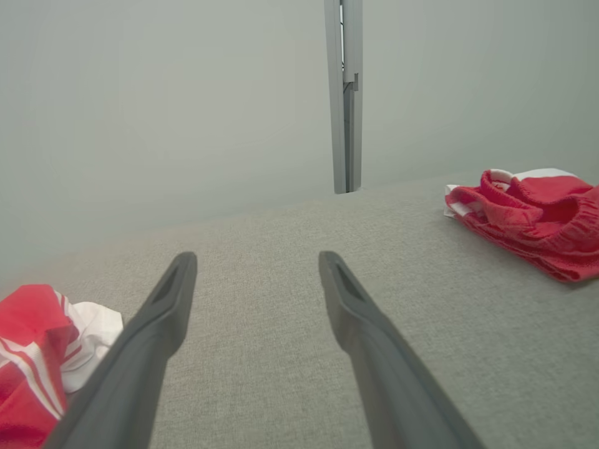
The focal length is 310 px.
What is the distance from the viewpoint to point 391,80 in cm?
67.6

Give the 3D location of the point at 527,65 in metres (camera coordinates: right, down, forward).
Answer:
(0.490, -0.342, 0.711)

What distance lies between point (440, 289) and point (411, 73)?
1.889 ft

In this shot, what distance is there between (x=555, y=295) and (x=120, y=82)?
702mm

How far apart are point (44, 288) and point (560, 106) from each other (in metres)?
1.04

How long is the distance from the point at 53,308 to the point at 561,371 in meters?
0.34

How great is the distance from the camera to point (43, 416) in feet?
0.51

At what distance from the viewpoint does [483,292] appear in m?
0.24

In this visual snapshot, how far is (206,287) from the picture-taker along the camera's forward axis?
279mm

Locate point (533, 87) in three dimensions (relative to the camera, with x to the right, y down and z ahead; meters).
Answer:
(0.521, -0.305, 0.737)

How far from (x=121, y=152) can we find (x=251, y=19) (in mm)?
367

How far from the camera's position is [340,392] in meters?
0.18

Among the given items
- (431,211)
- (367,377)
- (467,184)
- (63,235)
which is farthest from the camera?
(63,235)

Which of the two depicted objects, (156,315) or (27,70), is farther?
(27,70)

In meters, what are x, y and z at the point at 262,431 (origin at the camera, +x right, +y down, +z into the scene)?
(-0.021, 0.118, 0.166)

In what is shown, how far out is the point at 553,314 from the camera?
0.723 ft

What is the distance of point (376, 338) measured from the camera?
6.8cm

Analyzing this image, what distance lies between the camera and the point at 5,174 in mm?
577

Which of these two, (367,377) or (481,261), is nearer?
(367,377)

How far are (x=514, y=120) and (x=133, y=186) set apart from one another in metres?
0.89

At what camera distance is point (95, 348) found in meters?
0.21

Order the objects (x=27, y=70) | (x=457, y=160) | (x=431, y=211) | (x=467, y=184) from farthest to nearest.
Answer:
(x=457, y=160)
(x=27, y=70)
(x=467, y=184)
(x=431, y=211)
